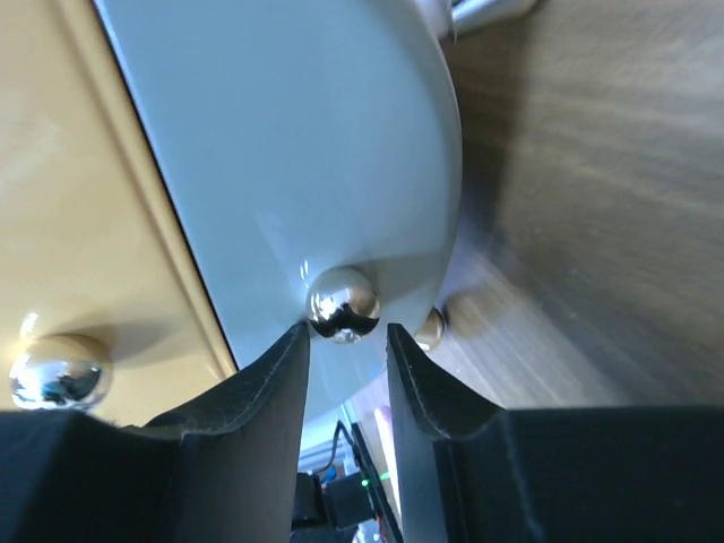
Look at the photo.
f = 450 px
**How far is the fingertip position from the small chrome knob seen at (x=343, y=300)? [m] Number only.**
0.019

